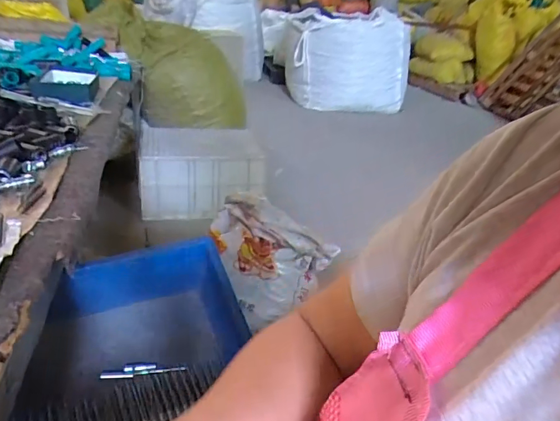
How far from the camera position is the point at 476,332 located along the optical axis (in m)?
0.21

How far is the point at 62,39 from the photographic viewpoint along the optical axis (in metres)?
1.95

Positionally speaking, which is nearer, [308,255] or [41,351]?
[41,351]

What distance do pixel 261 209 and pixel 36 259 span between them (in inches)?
24.44

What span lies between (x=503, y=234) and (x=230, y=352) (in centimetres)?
64.4

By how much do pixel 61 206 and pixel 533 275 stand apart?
26.19 inches

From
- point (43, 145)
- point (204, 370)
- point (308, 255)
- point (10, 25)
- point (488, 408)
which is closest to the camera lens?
point (488, 408)

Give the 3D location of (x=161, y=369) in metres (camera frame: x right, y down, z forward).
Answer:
(-0.203, 0.272, 0.741)

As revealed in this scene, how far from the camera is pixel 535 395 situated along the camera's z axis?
0.594 ft

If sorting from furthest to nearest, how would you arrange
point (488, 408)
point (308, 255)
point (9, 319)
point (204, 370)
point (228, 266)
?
point (308, 255)
point (228, 266)
point (204, 370)
point (9, 319)
point (488, 408)

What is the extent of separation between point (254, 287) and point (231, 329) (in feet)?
0.76

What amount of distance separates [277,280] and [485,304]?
0.83 metres

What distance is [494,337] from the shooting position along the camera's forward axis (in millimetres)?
205

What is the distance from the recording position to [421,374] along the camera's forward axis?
0.23 meters

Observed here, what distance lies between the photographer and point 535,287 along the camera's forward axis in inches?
7.92

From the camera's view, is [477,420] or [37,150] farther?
[37,150]

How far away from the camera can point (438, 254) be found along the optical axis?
25.3 centimetres

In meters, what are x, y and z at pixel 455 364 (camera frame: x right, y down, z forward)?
(0.088, 0.076, 0.216)

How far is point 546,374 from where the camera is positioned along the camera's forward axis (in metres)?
0.18

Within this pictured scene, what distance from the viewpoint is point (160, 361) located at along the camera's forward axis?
29.54 inches

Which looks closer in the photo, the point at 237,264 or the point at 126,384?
the point at 126,384

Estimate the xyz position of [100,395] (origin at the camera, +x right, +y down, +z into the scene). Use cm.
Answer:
(-28.5, 29.3, 68.7)

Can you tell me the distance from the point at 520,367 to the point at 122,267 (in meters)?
0.62
